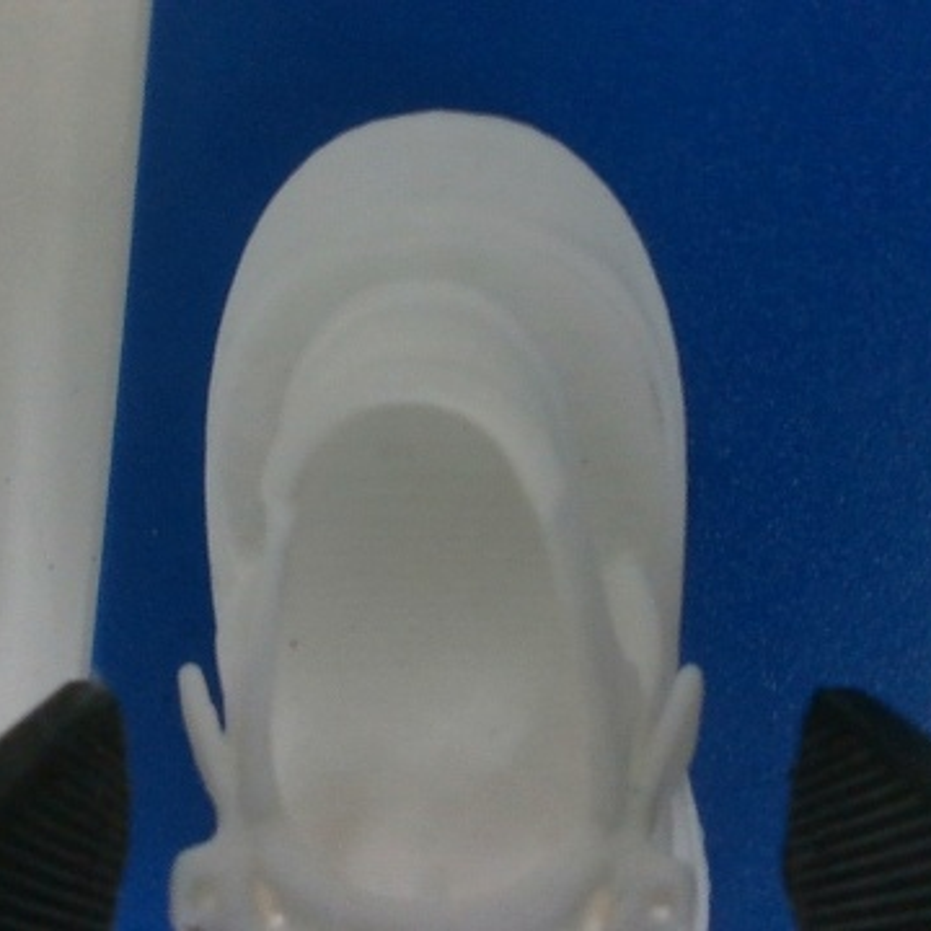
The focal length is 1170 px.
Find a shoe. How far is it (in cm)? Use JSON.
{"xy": [440, 518], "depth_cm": 13.0}
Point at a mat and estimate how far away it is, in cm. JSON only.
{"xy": [854, 309], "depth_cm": 12.4}
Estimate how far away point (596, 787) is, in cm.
13.6
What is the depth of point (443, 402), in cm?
12.6
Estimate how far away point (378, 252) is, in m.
0.127
